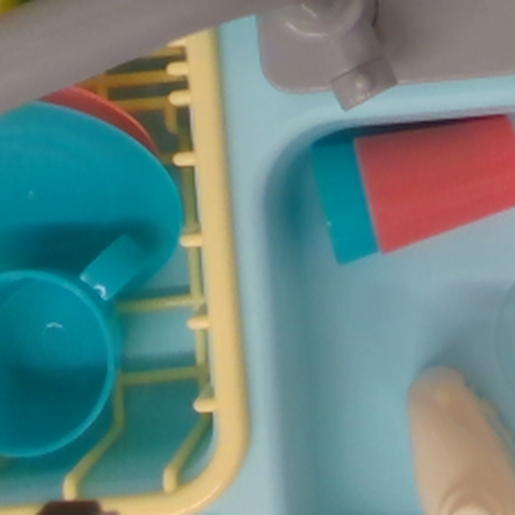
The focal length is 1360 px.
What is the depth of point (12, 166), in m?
0.445
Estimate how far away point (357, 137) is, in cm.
46.0
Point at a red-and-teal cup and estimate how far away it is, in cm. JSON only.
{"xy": [422, 184], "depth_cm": 45.2}
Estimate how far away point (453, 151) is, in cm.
45.7
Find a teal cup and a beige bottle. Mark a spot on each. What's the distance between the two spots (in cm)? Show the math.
Teal cup: pixel (19, 361), depth ≈ 47.4 cm
Beige bottle: pixel (471, 466), depth ≈ 40.4 cm
Difference in the image plane ≈ 15.6 cm
Depth difference = 47.4 - 40.4 = 7.0 cm
Straight-line distance = sqrt(difference in the image plane^2 + depth difference^2) = sqrt(15.6^2 + 7.0^2) = 17.1 cm
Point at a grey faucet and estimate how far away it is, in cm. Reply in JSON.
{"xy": [32, 70], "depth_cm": 25.5}
